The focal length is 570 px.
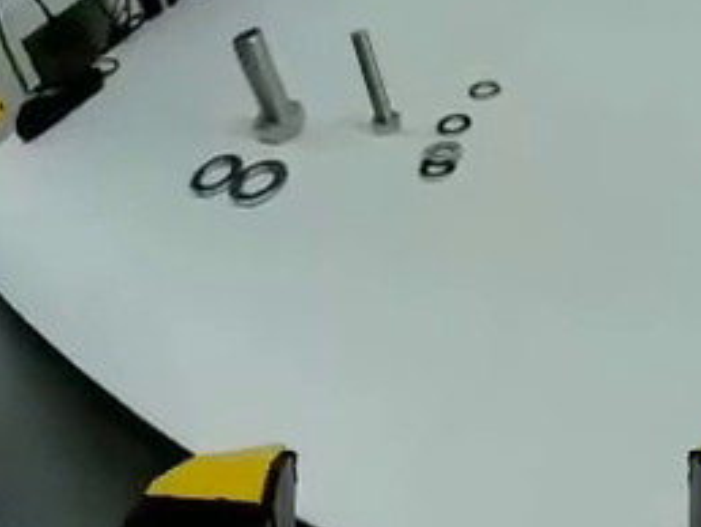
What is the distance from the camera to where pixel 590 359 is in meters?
0.186

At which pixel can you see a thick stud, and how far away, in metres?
(270, 88), 0.333 metres

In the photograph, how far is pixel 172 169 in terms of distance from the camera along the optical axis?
370mm

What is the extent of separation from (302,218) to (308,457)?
0.129 meters

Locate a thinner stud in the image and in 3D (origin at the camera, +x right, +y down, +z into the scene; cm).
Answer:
(373, 82), at (1.1, -9.7, 30.1)

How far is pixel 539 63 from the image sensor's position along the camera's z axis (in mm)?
323

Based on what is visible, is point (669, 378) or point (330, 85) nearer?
point (669, 378)

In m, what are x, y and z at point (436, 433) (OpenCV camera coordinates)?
(0.027, 0.058, 0.189)

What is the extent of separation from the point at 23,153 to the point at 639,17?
22.33 inches

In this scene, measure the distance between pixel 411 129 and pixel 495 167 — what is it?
2.49 inches

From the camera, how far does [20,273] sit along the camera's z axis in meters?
0.353

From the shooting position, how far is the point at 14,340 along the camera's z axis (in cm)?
31.0

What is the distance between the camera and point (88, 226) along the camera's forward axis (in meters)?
0.360

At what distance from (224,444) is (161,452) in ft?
0.117

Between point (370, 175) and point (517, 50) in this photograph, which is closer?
point (370, 175)

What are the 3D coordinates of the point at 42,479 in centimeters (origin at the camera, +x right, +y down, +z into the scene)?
(-15.0, 10.3, 23.1)

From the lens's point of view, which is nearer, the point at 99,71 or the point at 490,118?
the point at 490,118

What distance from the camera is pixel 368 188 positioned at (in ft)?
0.950

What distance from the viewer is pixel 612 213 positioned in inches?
8.92
